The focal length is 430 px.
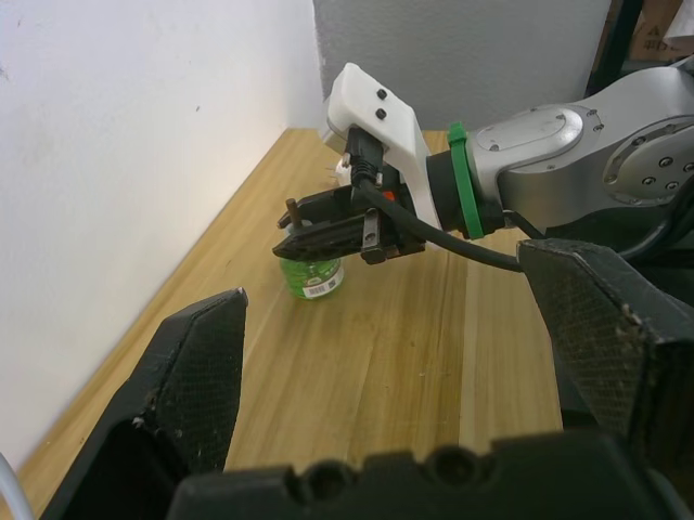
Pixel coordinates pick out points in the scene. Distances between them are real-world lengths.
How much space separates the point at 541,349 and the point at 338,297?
0.143m

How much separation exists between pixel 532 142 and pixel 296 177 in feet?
0.973

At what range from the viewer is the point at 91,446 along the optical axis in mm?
60

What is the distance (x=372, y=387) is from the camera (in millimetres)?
262

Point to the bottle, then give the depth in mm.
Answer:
[313,275], 303 mm

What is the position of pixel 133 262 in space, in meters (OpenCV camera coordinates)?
(-0.165, 0.003, 0.326)

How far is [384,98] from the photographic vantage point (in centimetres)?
23.2

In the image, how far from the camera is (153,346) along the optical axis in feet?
0.247

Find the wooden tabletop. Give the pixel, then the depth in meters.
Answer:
[413,356], 0.276 meters

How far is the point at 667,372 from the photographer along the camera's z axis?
2.42 inches

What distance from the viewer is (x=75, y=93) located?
0.258 meters

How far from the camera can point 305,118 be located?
2.066 feet

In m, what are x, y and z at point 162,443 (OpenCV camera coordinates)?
(-0.028, 0.028, 0.064)

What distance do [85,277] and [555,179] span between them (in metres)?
0.296

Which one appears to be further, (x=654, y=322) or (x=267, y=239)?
(x=267, y=239)

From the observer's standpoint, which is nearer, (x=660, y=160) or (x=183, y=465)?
(x=183, y=465)

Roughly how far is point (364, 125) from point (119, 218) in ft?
0.660

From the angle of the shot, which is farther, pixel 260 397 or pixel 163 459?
pixel 260 397

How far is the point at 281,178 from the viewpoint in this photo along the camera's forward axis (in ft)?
1.553
